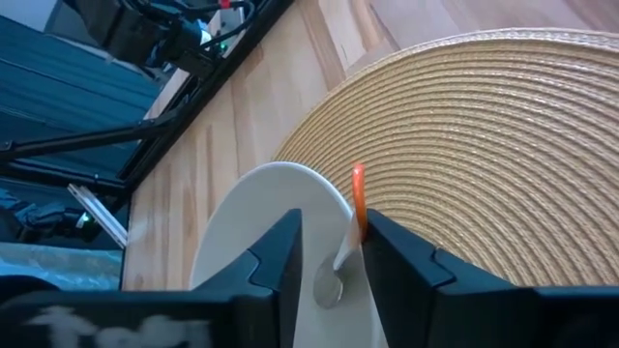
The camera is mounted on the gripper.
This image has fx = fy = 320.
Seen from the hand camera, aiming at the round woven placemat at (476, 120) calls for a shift up.
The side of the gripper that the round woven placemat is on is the right.
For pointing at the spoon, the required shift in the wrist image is down.
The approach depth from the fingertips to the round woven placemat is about 8.3 cm.
